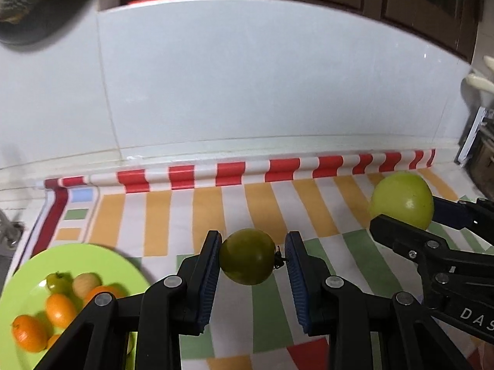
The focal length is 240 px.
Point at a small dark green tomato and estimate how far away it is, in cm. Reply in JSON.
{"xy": [247, 256], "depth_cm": 10.0}
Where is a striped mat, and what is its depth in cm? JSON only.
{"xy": [295, 201], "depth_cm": 31.8}
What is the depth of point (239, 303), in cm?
20.2
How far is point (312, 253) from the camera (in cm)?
25.1
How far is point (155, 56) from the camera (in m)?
0.229
